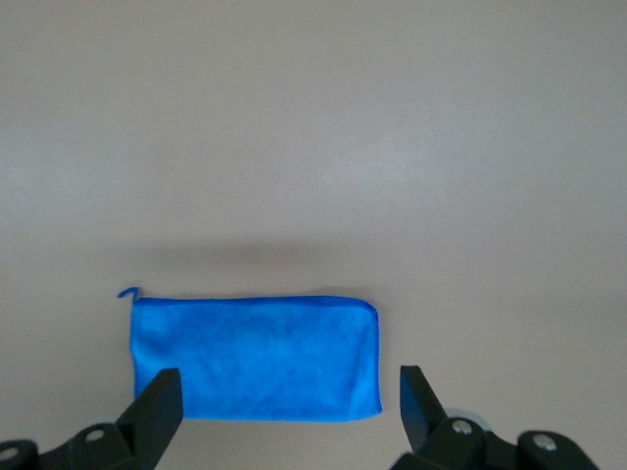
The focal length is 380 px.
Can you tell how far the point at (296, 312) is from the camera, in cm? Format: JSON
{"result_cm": 44.0}
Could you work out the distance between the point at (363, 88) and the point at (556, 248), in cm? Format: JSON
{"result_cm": 28.3}
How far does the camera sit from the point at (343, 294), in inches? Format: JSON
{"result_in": 17.4}
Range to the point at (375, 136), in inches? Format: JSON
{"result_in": 16.6}
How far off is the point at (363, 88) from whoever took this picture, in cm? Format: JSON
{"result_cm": 41.6}
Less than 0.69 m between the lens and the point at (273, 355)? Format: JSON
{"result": true}
